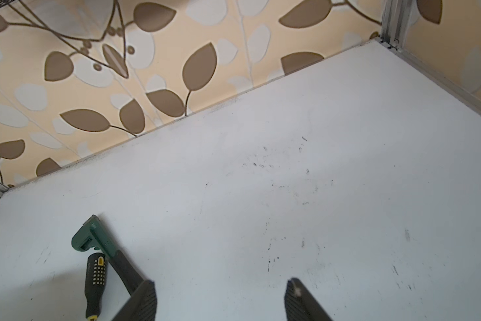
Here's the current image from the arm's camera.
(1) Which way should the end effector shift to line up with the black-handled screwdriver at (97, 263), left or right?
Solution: left
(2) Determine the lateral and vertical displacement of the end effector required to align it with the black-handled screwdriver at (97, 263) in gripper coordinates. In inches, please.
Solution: 7.9 left / 8.4 down
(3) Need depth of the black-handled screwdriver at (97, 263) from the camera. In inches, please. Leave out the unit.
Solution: 14.5
